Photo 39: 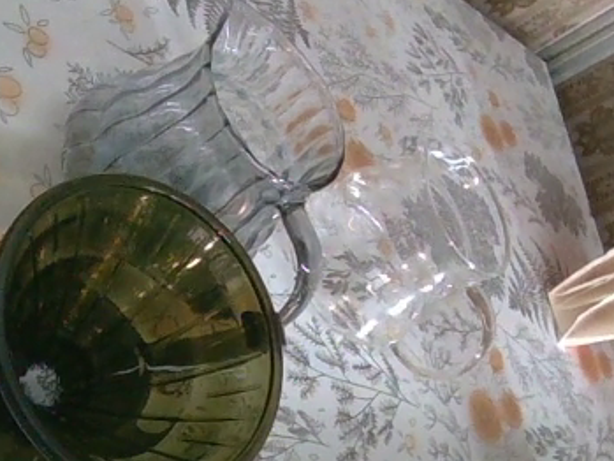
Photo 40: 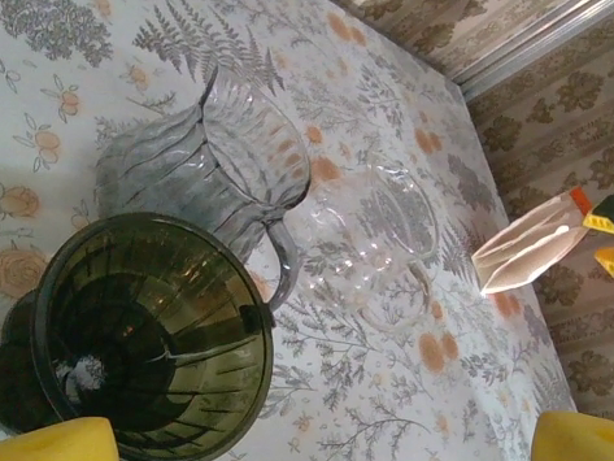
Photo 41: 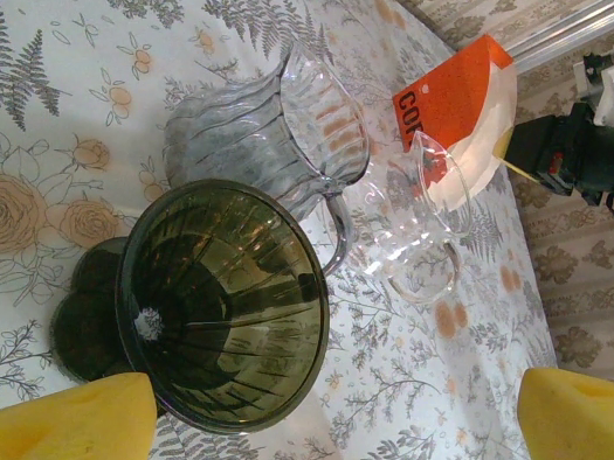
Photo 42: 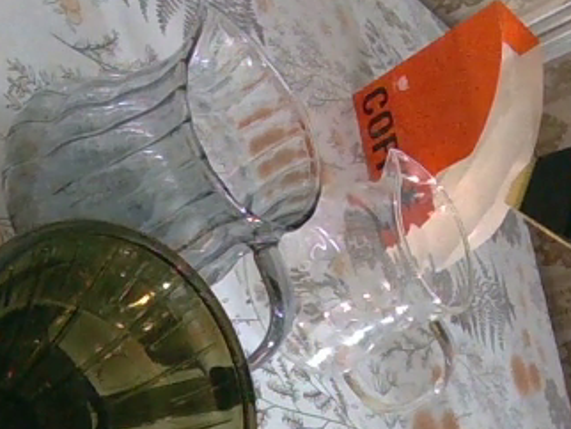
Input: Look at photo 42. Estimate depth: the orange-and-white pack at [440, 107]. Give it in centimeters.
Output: approximately 49.3 cm
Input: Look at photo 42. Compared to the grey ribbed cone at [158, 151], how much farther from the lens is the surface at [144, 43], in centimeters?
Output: approximately 14.0 cm
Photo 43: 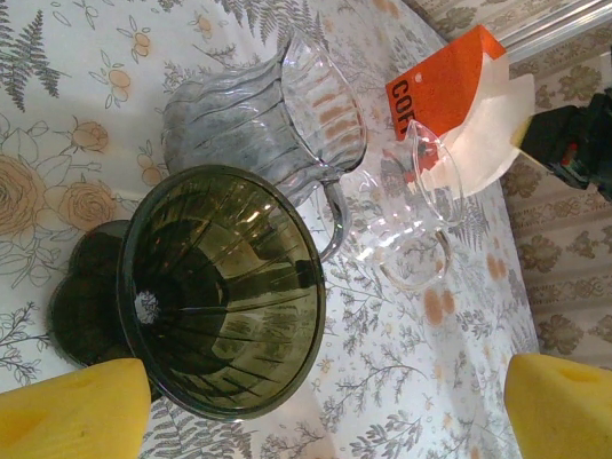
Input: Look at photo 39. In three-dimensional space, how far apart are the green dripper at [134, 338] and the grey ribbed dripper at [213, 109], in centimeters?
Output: approximately 9.1 cm
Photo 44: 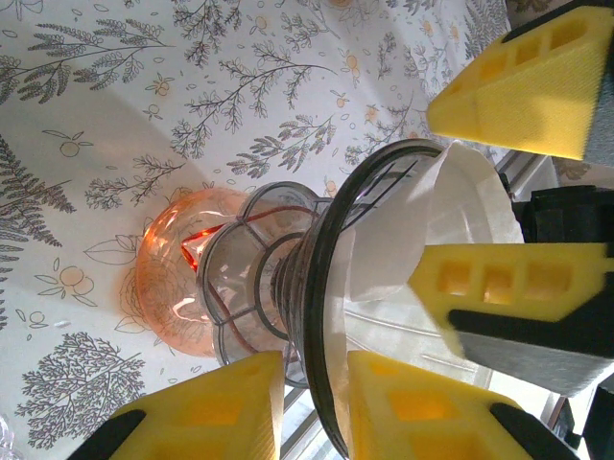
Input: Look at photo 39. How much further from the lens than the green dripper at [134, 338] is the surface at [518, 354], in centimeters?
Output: approximately 29.9 cm
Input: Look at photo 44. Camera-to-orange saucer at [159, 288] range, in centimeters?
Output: approximately 22.3 cm
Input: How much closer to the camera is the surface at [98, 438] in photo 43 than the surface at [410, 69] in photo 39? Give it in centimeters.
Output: 52.9 cm
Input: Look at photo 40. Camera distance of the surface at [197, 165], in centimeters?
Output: approximately 25.1 cm
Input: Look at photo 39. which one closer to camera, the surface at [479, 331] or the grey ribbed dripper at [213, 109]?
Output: the grey ribbed dripper at [213, 109]
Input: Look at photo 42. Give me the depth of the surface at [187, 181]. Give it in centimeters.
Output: approximately 23.1 cm
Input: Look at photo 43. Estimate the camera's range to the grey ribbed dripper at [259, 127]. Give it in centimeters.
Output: approximately 23.2 cm
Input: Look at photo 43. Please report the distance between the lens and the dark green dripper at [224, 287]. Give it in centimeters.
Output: approximately 24.0 cm
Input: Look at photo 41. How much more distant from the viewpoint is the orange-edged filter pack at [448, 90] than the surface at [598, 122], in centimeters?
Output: approximately 9.3 cm
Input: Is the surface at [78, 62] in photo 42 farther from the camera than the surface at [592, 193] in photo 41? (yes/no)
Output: no
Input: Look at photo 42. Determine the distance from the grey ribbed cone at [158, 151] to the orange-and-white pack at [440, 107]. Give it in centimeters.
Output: approximately 30.4 cm
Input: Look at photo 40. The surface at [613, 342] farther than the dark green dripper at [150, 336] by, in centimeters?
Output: approximately 47.4 cm
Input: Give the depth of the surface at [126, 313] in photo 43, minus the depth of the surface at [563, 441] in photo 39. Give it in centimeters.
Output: -41.2 cm
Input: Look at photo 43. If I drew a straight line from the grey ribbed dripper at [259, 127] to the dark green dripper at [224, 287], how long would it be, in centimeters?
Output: approximately 8.7 cm
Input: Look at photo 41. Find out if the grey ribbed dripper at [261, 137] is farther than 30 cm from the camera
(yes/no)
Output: no
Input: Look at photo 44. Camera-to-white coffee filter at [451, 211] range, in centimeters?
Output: approximately 13.9 cm
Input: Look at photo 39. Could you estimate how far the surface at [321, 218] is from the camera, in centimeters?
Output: approximately 41.7 cm
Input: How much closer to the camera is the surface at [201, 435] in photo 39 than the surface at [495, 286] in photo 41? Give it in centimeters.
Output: 38.1 cm
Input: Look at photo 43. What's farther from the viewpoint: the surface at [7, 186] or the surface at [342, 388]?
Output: the surface at [342, 388]
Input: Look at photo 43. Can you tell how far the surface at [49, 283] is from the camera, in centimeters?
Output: approximately 21.0 cm
